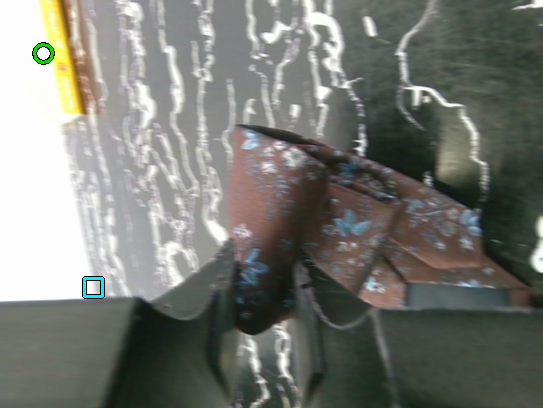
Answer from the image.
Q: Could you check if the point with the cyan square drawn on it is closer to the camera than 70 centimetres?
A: yes
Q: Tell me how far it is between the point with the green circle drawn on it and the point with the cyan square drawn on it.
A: 32.7 centimetres
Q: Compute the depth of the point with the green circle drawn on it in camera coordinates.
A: 39.2 centimetres
